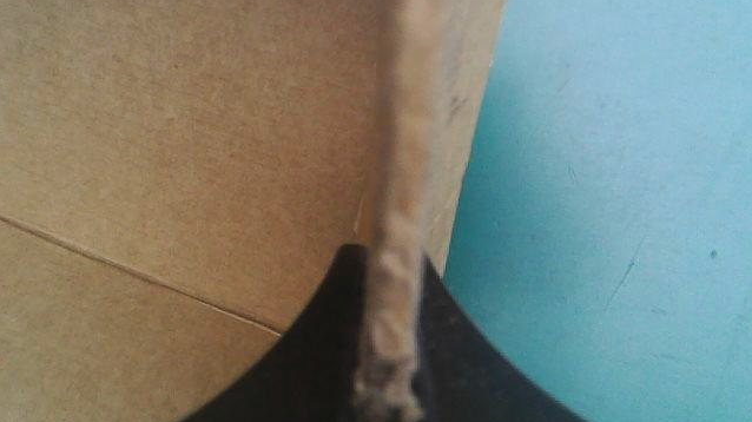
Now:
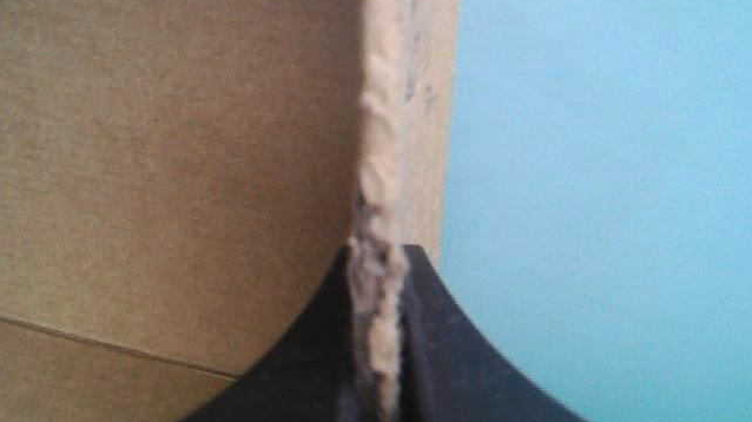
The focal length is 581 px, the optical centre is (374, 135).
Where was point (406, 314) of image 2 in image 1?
on the gripper
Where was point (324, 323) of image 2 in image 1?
on the gripper
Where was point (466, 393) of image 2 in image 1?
on the gripper
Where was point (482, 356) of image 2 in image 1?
on the gripper
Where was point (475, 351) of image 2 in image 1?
on the gripper
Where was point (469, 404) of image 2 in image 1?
on the gripper
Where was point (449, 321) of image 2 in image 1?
on the gripper
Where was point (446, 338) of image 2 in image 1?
on the gripper
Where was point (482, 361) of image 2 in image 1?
on the gripper
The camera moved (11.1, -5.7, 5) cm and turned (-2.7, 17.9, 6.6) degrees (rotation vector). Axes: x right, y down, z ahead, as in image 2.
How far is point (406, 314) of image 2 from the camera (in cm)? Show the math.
Same point in image 1: it moves with the camera, so can't triangulate
Depth ~ 9.2 cm
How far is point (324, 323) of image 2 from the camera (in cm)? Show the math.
Same point in image 1: it moves with the camera, so can't triangulate
Depth ~ 8.7 cm
